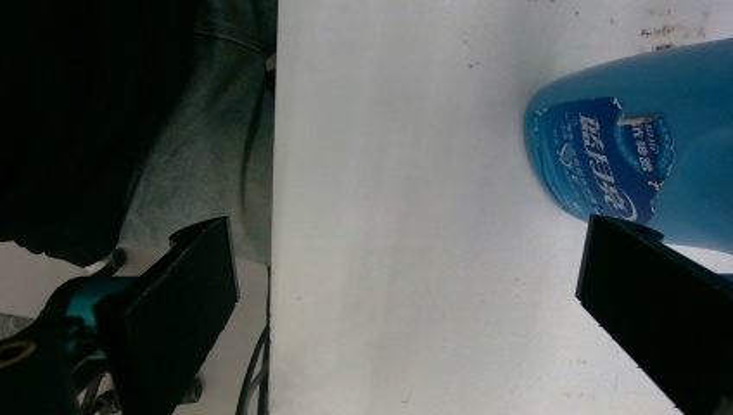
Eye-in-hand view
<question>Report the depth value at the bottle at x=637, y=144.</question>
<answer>about 14.1 cm</answer>
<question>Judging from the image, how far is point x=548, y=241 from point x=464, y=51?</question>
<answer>about 13.5 cm</answer>
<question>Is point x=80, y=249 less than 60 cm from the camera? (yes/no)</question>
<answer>yes</answer>
